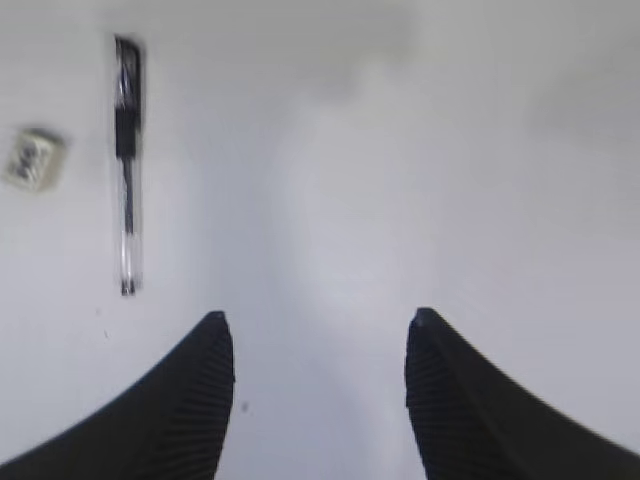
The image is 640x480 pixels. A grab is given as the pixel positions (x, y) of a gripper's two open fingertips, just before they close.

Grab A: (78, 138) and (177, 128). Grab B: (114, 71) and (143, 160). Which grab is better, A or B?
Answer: A

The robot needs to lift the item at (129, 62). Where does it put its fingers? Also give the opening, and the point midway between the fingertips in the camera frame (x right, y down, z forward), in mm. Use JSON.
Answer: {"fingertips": [[93, 109], [163, 112]], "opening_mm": 38, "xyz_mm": [-107, -61, 273]}

